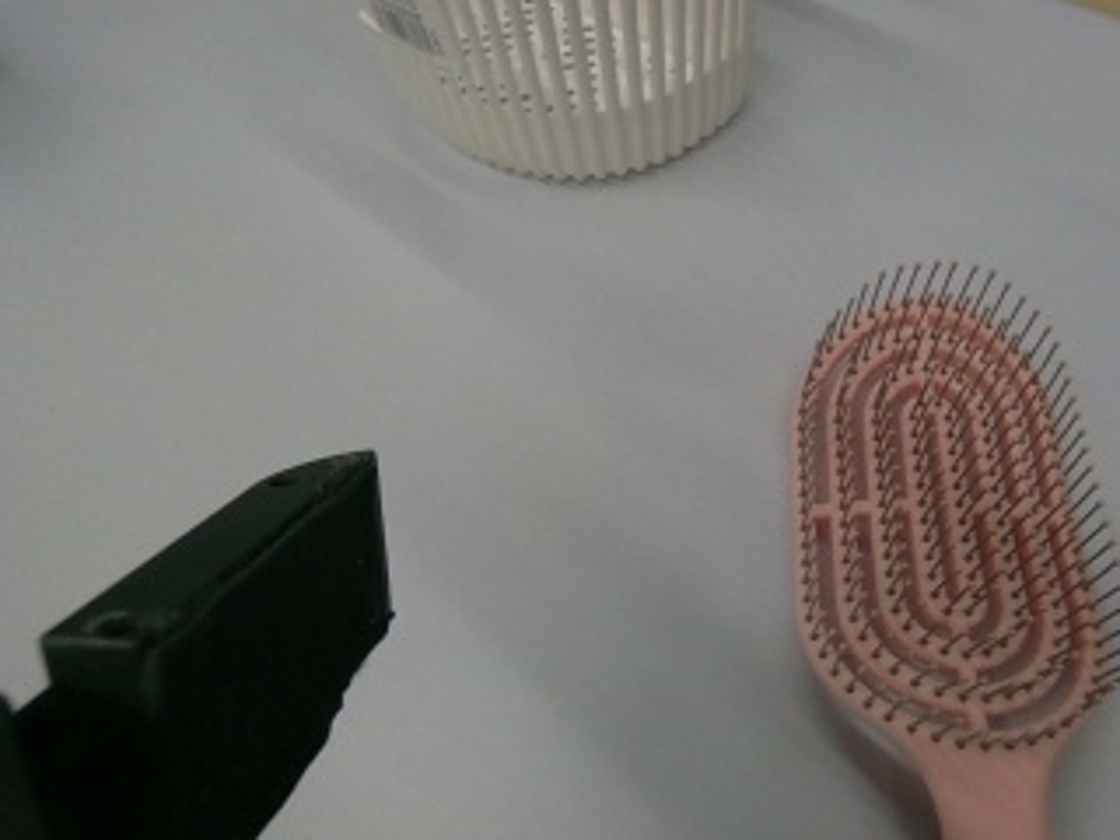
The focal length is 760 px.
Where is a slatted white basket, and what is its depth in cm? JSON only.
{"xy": [572, 89], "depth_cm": 23.4}
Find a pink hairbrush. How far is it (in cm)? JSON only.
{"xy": [964, 645], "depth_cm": 16.9}
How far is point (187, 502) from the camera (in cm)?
21.4
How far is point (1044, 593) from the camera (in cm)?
17.8
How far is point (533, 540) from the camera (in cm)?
20.2
